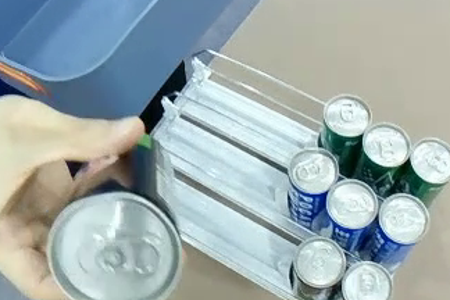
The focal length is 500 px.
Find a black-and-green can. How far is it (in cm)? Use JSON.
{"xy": [345, 115], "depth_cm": 51.4}
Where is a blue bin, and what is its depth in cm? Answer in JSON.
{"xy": [88, 11], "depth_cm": 48.5}
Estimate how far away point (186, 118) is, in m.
0.694
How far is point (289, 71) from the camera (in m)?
0.698
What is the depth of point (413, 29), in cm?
69.1
